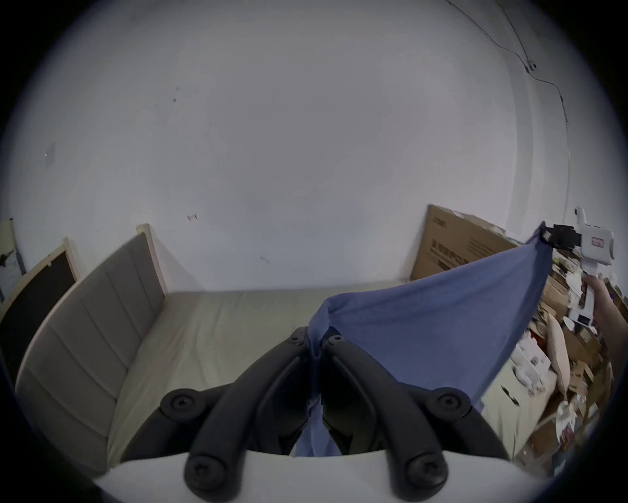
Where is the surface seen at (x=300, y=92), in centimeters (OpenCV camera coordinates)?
(-5.6, -66.4, 58.6)

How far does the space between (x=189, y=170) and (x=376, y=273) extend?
110.8 centimetres

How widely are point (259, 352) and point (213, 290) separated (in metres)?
0.471

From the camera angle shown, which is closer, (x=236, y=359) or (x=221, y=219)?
(x=236, y=359)

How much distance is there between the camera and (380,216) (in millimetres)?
912

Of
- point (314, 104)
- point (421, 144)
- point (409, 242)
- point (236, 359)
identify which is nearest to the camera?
point (236, 359)

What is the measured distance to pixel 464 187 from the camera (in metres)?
0.949

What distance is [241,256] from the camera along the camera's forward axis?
842mm

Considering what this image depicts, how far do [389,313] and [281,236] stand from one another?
2.424 feet

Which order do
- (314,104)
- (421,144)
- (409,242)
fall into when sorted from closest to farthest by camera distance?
(314,104) < (421,144) < (409,242)

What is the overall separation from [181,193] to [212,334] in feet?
2.005

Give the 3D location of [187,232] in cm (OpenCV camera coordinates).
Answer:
(-58.5, -9.3, 73.3)

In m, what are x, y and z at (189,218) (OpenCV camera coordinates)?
(-0.563, -0.152, 0.709)

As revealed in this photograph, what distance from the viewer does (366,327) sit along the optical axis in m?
0.147

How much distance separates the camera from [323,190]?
796 millimetres

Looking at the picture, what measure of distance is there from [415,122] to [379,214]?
1.802 feet

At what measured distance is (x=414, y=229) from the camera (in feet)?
3.268

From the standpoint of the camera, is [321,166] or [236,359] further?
[321,166]

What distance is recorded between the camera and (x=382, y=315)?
0.150 meters

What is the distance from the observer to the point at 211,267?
829 millimetres

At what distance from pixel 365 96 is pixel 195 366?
4.254 feet

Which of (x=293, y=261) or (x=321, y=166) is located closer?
(x=321, y=166)

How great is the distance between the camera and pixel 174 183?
2.059 ft
